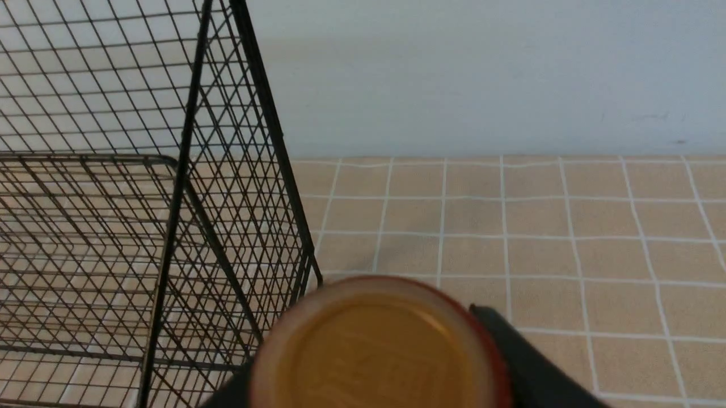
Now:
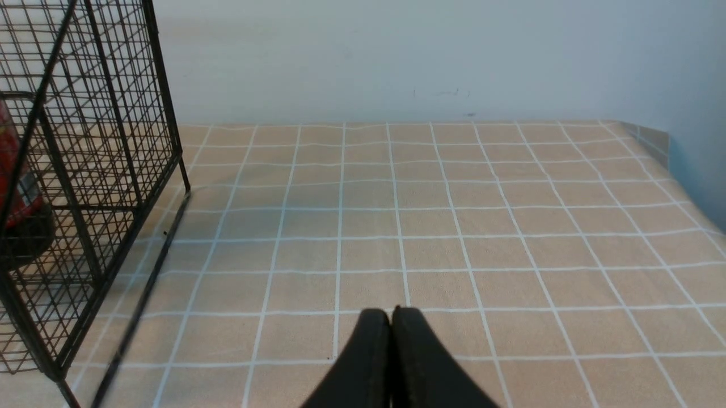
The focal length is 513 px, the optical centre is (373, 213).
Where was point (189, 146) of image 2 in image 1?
[315, 200]
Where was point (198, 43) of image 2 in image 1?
[323, 70]
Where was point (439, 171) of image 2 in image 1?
[645, 258]
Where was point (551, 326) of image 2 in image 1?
out of view
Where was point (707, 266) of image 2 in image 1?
out of view
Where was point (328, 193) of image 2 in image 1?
[493, 296]
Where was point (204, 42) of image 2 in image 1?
[330, 69]
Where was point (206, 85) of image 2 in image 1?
[332, 116]
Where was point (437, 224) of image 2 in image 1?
[654, 373]
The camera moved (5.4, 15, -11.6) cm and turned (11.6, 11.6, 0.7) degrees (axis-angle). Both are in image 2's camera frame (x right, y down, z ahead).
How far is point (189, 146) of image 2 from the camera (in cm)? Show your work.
Same point in image 1: (315, 200)
Lens distortion: small
With the camera's turn undone = (315, 200) rotated by (-11.6, -11.6, -0.7) degrees = (204, 308)
Shift in y = 308 - 146 = 162 px
Pixels from centre = 308 - 213 = 95 px
Depth = (focal length * move down - pixels from centre * move ahead) / shift = (513 * 15 - 95 * (-11.6)) / 162 = (7695 - (-1102)) / 162 = 8797 / 162 = 54.3 cm
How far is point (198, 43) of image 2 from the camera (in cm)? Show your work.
Same point in image 1: (323, 70)
Lens distortion: small
With the camera's turn undone = (323, 70) rotated by (-11.6, -11.6, -0.7) degrees = (217, 175)
Shift in y = 175 - 43 = 132 px
Pixels from centre = 175 - 213 = -38 px
Depth = (focal length * move down - pixels from centre * move ahead) / shift = (513 * 15 - (-38) * (-11.6)) / 132 = (7695 - 440.8) / 132 = 7254.2 / 132 = 55.0 cm
